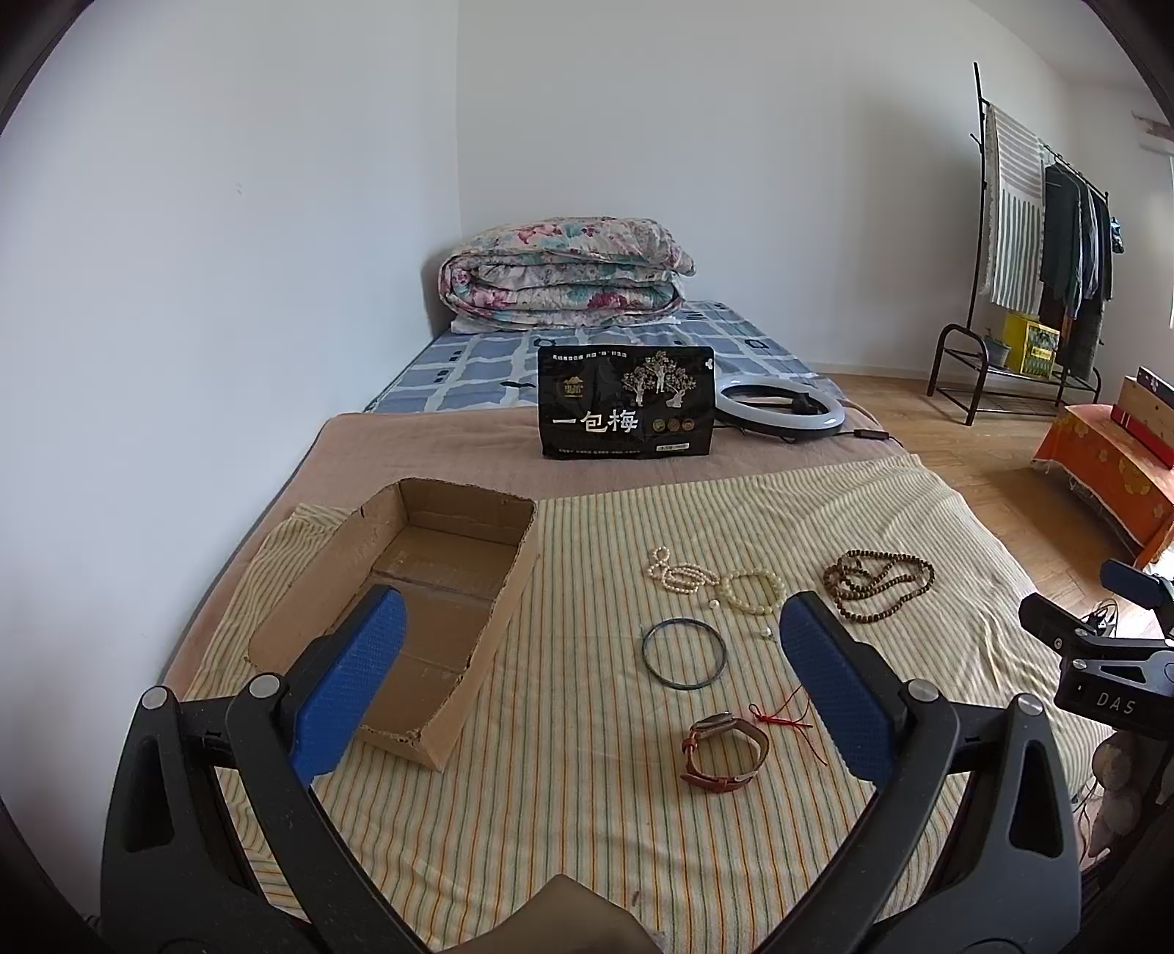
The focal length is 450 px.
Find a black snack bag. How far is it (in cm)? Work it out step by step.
Position in the image: (625, 402)
Opposite edges: (538, 402), (715, 402)
Span in the image = 715 - 538 = 177 px
Physical span ≈ 23.6 cm
Depth = focal length · physical span / span in the image = 450 · 23.6 / 177 = 60.0 cm
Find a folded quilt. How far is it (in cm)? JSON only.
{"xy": [565, 271], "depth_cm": 122.0}
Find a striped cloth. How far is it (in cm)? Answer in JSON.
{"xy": [588, 807], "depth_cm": 23.2}
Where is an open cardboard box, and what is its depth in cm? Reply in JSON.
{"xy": [412, 587], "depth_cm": 39.4}
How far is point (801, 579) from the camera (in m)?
0.400
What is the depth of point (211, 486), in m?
0.405
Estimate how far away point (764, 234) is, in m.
1.585
